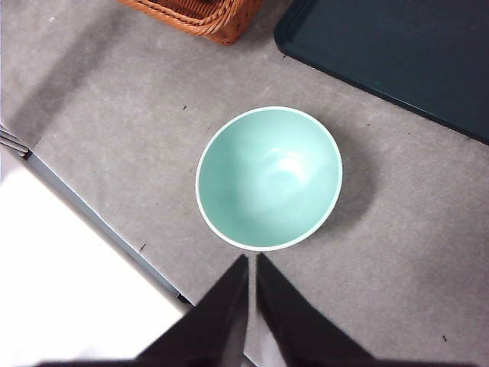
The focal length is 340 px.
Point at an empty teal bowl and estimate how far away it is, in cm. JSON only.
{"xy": [267, 175], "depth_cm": 33.0}
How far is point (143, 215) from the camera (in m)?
0.363
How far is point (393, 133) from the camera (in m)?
0.306
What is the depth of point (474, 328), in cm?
24.7
